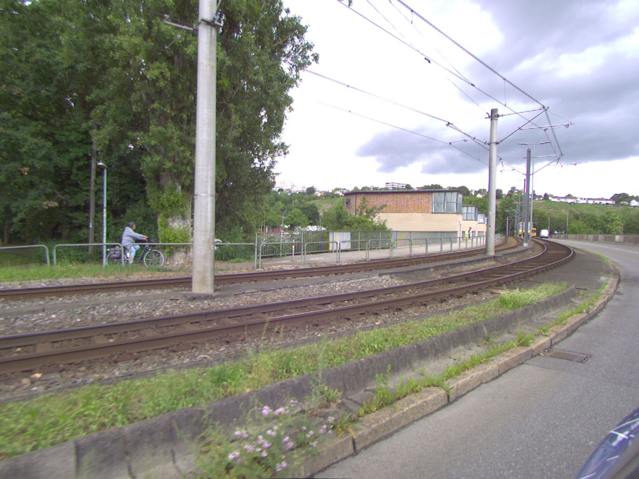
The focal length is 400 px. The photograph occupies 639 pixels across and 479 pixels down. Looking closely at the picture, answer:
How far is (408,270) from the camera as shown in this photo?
12920 mm

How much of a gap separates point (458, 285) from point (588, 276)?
5108 mm

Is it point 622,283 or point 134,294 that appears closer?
point 134,294

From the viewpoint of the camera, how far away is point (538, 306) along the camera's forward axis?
685 centimetres

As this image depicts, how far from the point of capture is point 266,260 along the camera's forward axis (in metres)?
17.1

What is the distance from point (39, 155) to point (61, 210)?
3.97m

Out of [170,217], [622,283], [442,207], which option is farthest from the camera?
[442,207]

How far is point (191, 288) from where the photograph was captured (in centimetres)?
816

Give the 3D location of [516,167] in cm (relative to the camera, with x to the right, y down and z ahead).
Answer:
(1450, -514, 2969)

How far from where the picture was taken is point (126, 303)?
6858 mm

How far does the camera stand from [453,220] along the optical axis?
142ft

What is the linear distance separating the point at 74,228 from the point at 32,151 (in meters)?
4.81

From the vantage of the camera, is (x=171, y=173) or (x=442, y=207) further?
(x=442, y=207)

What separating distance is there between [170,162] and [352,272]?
7.73 metres

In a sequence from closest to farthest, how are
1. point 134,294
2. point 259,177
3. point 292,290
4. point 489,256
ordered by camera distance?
point 134,294
point 292,290
point 489,256
point 259,177

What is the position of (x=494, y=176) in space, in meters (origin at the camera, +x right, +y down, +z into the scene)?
(8.35, -2.90, 19.26)

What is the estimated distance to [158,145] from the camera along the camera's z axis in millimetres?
14740

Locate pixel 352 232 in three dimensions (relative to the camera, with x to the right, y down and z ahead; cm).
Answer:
(192, -36, 2327)

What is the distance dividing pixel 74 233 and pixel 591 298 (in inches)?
802

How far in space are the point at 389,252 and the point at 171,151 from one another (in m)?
13.3

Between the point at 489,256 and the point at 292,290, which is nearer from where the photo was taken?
the point at 292,290

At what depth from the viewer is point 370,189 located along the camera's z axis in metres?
47.8

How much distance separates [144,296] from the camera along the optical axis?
7235 millimetres
